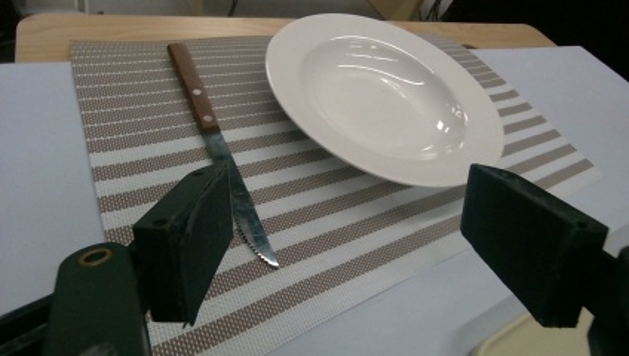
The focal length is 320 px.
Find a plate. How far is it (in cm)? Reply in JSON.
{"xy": [379, 95], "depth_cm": 30.8}
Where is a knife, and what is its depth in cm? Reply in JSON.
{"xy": [244, 209], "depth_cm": 20.5}
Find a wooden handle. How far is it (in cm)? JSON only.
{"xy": [177, 48], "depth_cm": 26.6}
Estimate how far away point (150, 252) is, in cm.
6.4
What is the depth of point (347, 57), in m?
0.317
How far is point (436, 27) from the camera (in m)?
0.504
